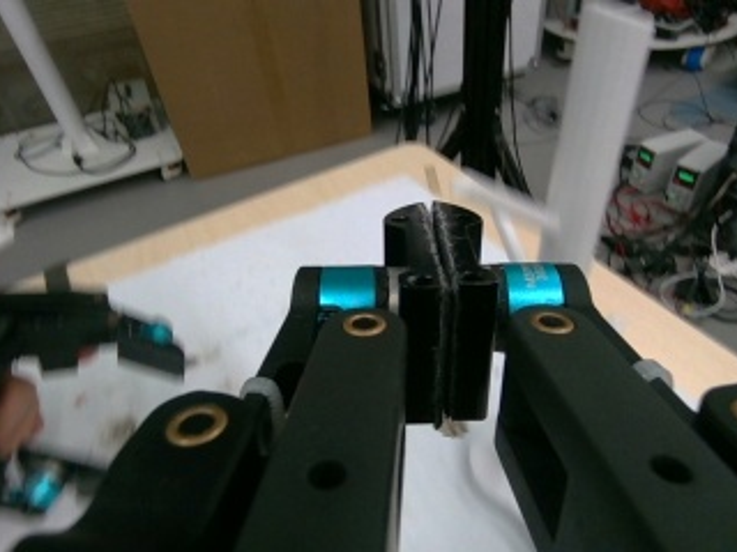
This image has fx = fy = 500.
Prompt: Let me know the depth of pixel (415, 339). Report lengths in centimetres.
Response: 8.9 cm

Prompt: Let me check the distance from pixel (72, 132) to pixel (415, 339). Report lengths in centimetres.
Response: 231.6 cm

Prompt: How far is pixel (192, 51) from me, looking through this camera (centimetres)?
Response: 172.2 cm

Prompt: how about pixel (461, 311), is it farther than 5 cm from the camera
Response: yes

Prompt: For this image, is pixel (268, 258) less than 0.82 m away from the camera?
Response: yes

